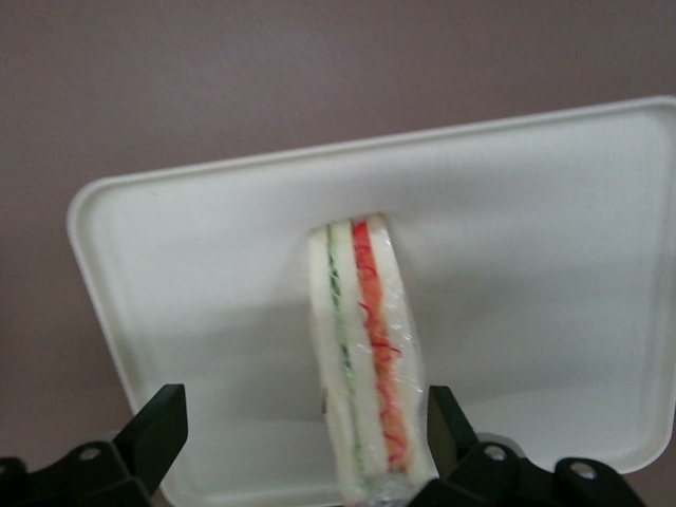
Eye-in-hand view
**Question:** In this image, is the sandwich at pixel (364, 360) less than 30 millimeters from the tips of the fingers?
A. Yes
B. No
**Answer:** B

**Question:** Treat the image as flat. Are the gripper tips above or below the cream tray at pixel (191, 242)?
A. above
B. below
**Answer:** B

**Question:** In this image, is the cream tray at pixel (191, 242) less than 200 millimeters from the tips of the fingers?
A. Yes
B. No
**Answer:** A

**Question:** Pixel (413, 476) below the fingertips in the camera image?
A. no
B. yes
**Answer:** B

